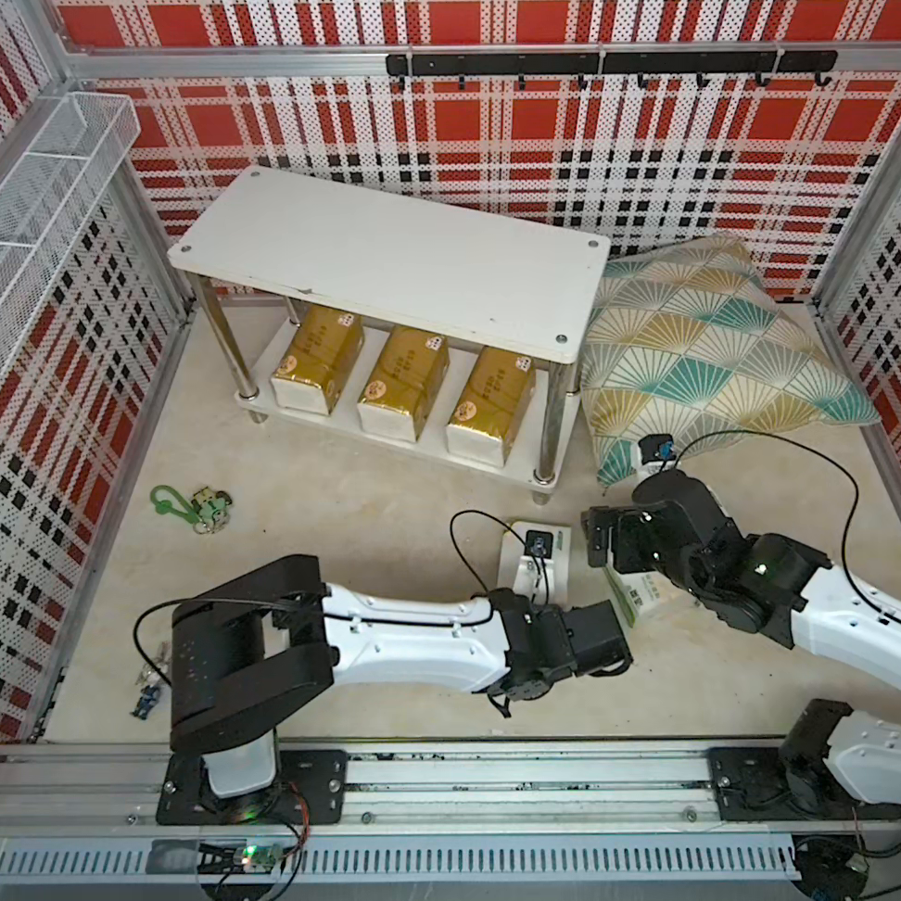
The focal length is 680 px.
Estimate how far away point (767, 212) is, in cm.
115.4
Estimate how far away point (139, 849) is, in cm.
71.8
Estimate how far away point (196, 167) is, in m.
1.07
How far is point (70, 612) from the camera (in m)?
0.93
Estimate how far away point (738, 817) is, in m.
0.72
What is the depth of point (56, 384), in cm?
91.8
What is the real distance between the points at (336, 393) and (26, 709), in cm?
54.6
